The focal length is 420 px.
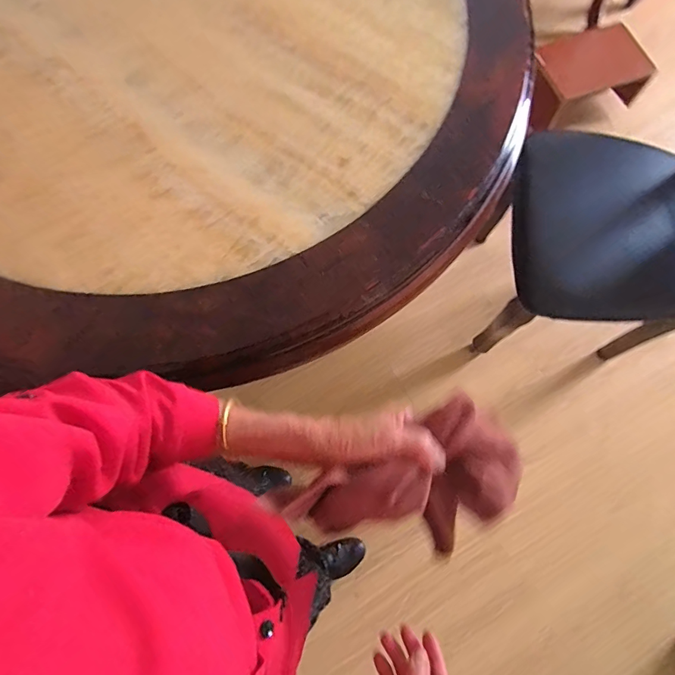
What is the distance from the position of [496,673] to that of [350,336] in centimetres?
102.8

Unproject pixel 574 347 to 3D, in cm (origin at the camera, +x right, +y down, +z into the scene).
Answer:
(72.8, 3.2, 129.1)

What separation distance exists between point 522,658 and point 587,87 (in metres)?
1.79

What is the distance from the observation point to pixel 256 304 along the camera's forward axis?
597 millimetres

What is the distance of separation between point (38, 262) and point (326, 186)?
0.45 meters

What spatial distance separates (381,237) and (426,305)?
2.603 ft

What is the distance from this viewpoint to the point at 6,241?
0.64 metres

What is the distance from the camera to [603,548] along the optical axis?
115.6cm

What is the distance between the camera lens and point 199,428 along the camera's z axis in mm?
367

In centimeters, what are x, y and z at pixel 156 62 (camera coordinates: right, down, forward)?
(-31.7, -48.1, 73.5)

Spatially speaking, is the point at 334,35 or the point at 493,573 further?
the point at 493,573

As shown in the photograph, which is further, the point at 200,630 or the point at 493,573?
the point at 493,573

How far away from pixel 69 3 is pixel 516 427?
1.44m

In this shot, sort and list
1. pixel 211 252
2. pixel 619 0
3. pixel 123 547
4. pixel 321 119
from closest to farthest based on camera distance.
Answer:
pixel 123 547 → pixel 211 252 → pixel 321 119 → pixel 619 0

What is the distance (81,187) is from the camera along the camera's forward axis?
2.140 feet

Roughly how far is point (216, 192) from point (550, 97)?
4.176 feet

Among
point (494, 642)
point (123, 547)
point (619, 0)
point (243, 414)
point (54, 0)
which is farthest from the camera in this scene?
point (619, 0)

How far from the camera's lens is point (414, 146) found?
26.51 inches

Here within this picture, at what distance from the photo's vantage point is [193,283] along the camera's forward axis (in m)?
0.61

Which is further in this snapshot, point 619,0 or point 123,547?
point 619,0

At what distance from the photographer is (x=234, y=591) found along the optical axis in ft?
0.99

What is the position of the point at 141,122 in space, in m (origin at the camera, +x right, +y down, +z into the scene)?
(-0.322, -0.355, 0.693)

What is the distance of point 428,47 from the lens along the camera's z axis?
2.425ft
